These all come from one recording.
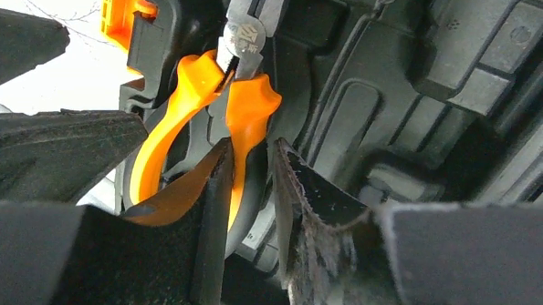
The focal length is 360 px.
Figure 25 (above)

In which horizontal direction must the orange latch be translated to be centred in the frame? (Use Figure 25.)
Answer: right
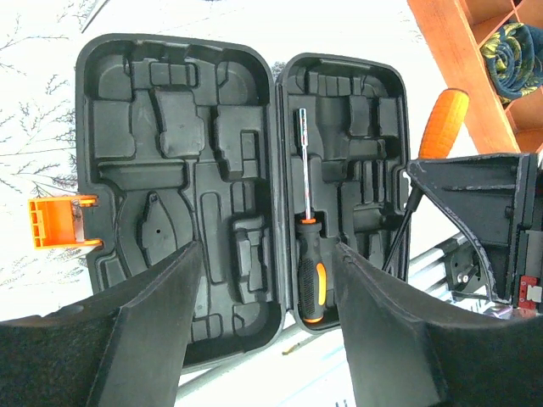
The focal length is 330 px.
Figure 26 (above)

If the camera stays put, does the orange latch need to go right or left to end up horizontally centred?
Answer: right
